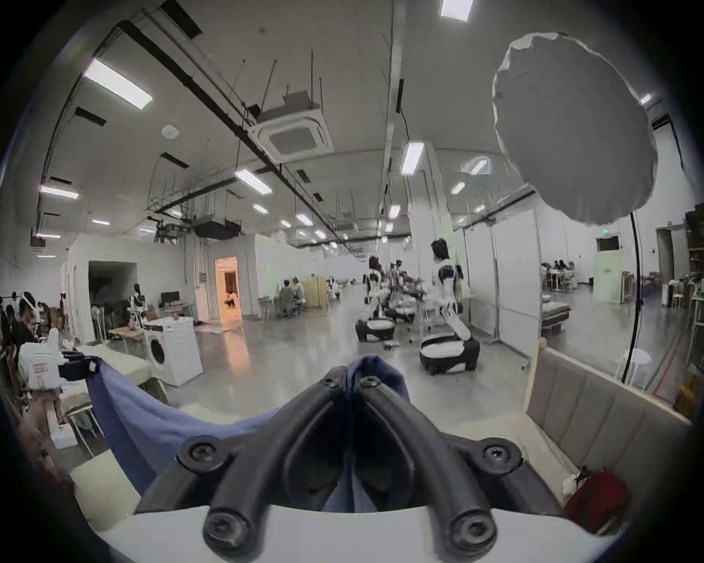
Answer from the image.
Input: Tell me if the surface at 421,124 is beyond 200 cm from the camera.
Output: Yes.
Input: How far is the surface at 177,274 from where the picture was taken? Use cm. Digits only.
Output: 590.0
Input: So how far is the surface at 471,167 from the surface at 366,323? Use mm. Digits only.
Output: 6847
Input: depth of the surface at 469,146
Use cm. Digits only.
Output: 511.9
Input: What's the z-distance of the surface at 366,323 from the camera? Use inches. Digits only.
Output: 145.3
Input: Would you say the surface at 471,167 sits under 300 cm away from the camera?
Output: No.
